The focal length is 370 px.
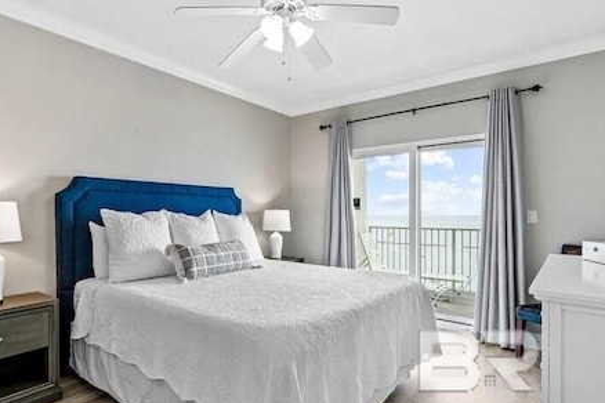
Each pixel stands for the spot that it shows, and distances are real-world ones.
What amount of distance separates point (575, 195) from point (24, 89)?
14.9 feet

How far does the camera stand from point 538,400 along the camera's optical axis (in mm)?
2640

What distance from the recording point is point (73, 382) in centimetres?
238

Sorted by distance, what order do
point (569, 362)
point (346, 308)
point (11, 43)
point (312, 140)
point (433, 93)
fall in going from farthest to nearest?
point (312, 140)
point (433, 93)
point (11, 43)
point (346, 308)
point (569, 362)

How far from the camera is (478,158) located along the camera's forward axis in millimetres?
4114

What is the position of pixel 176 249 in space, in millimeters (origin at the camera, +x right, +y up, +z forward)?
(-952, -359, 2602)

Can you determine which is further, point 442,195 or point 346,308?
point 442,195

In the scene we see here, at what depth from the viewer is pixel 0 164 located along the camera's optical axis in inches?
89.7

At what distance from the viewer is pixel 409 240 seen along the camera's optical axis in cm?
441

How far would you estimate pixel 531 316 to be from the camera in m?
3.11

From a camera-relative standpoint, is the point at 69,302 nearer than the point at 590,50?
Yes

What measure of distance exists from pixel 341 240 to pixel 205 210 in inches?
70.3

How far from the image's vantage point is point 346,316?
5.99 feet

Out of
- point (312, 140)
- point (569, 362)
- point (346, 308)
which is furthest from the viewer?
point (312, 140)

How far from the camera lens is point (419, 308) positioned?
2640 mm

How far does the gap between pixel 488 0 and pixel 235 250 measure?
8.29 feet

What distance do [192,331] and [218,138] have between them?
2.78m

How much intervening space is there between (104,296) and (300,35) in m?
2.10

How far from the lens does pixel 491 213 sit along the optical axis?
3764 millimetres

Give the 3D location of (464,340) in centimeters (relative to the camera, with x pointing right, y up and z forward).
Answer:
(153, -135, 372)

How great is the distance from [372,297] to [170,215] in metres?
1.81

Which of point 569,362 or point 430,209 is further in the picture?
point 430,209

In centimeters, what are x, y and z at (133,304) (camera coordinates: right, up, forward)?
(-102, -62, 203)
